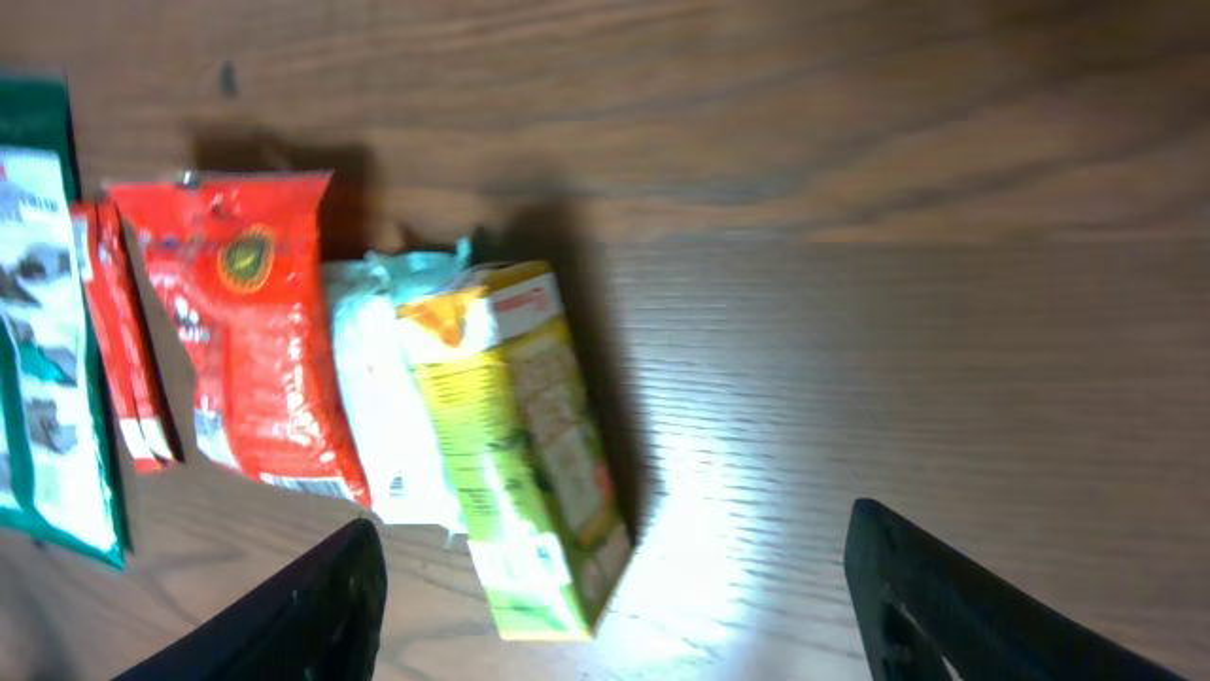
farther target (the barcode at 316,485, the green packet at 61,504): green packet
